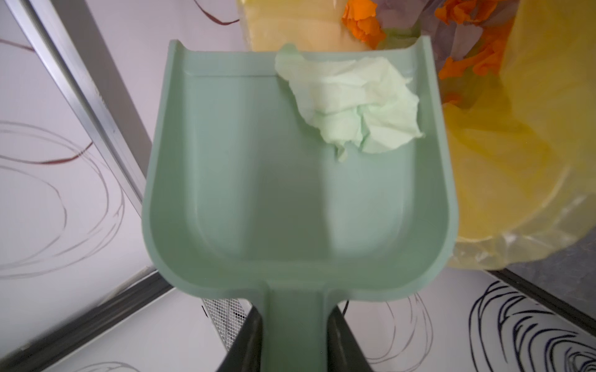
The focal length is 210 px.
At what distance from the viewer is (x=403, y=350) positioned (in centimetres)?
32.3

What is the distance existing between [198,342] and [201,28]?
0.45 m

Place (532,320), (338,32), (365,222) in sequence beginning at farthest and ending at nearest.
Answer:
(532,320) > (338,32) > (365,222)

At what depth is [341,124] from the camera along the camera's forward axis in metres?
0.12

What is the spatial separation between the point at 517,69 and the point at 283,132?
115mm

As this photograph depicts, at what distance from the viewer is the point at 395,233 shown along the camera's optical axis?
0.12 m

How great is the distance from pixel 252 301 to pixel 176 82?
11.5 cm

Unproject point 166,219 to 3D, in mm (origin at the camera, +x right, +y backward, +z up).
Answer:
(-65, -102, -15)

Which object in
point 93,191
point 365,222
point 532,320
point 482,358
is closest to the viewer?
point 365,222

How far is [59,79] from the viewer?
20.3cm

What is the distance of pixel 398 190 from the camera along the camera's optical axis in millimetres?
118

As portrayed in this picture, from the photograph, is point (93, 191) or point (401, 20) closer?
point (401, 20)

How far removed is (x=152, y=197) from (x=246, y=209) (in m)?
0.04

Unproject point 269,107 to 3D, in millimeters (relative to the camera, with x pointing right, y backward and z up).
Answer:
(-17, -125, 44)

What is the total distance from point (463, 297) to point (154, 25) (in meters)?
0.62

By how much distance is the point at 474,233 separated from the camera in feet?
0.34

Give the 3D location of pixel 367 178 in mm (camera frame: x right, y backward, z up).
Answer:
(40, -119, 4)

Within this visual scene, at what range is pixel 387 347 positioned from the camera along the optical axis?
1.068 feet

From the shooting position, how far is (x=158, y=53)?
28.0 centimetres

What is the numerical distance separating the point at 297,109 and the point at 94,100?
0.24 m

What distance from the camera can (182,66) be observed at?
4.84 inches

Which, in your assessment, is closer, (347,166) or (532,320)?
(347,166)

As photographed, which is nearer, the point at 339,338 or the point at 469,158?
the point at 339,338
